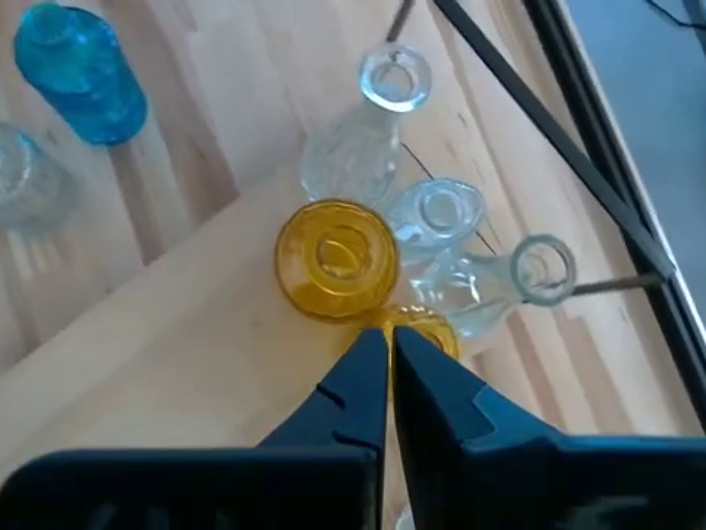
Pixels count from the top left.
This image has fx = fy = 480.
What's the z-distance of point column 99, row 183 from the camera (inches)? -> About 14.6 inches from the camera.
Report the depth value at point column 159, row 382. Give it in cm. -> 31.9 centimeters from the camera.
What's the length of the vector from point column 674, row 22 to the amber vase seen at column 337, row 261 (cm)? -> Approximately 189.3 centimeters.
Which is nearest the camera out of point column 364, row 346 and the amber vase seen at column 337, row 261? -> Point column 364, row 346, I think.
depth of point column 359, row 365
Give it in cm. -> The depth is 8.2 centimeters.
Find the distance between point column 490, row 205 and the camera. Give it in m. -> About 0.431 meters from the camera.
